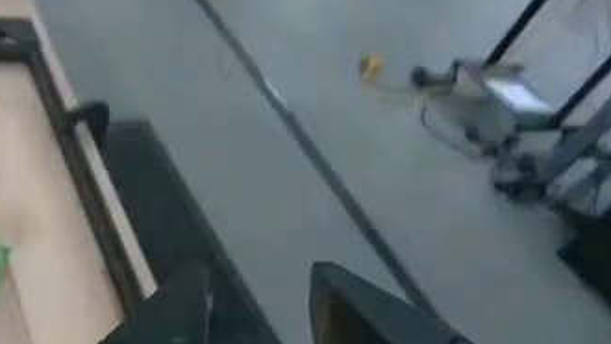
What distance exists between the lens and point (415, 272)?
2.165 m

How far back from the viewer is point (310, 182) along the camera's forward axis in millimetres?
2258

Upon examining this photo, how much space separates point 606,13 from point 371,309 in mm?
5308

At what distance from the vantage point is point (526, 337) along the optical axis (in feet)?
7.184

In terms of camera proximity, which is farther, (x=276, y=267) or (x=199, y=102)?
(x=199, y=102)

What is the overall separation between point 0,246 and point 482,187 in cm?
247.8

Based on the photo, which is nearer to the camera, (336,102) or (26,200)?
(26,200)

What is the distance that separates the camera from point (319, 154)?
2406 millimetres

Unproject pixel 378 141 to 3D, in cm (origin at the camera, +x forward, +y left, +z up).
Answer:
(267.8, -30.0, 13.0)

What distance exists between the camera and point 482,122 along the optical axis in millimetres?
3211

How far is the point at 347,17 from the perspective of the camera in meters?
3.437

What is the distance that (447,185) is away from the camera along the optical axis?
2.665 metres

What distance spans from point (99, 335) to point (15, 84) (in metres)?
0.370

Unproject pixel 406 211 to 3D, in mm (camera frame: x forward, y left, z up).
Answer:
(2403, -373, -154)

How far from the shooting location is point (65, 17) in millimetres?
2291

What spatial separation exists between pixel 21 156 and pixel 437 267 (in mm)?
1819

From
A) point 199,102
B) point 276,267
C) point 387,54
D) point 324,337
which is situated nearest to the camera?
point 324,337

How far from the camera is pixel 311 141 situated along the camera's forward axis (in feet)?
8.020

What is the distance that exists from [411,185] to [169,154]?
103.7 cm

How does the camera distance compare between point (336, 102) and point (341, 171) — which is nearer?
point (341, 171)

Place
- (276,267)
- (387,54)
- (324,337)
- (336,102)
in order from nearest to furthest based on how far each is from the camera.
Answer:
(324,337) < (276,267) < (336,102) < (387,54)

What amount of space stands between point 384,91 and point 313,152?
778mm

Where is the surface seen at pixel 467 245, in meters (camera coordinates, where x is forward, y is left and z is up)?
(2.426, -0.602, -0.280)
